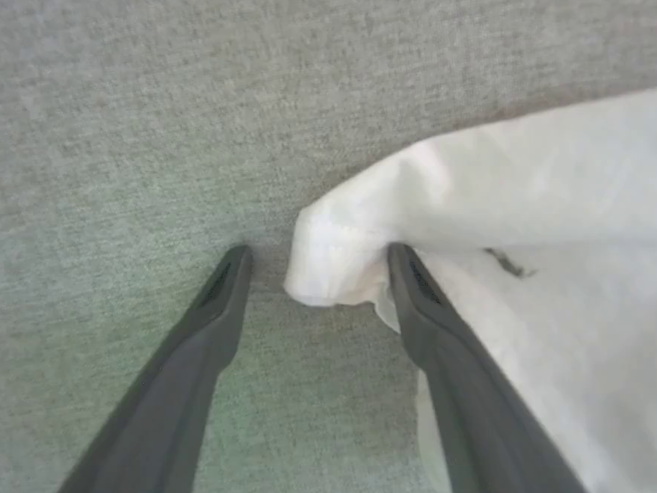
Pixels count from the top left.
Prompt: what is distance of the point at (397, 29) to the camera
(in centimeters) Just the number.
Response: 7.7

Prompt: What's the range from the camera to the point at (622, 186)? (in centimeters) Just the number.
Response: 9.1

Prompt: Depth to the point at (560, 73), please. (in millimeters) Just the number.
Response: 82

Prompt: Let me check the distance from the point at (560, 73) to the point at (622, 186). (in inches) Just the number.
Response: 1.3

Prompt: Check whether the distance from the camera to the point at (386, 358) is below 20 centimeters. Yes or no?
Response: Yes.

